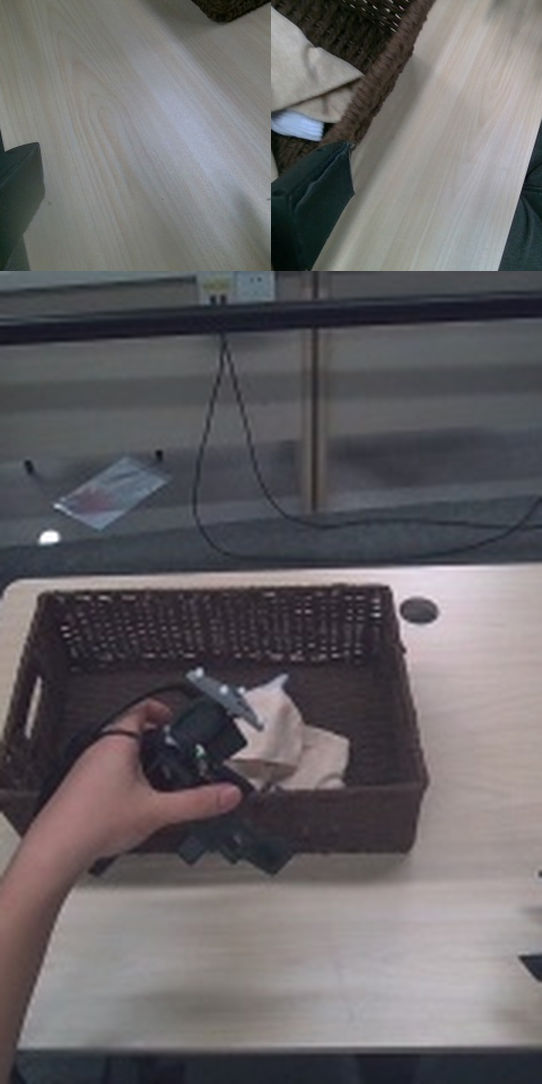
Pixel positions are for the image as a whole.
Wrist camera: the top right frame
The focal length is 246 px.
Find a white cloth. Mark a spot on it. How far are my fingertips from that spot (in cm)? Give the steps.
Where the fingertips would meet: pixel (454, 151), depth ≈ 11.4 cm
White cloth: pixel (293, 123), depth ≈ 19.5 cm
Ahead = object depth - fingertip depth = 19.5 - 11.4 = 8.1 cm
Right of the fingertips ≈ -12.2 cm
Down from the fingertips ≈ -1.7 cm
Total distance = sqrt(ahead^2 + right^2 + down^2) = sqrt(8.1^2 + (-12.2)^2 + (-1.7)^2) = 14.7 cm
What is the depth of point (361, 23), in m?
0.245
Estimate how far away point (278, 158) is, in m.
0.194
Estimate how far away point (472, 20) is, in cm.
30.1
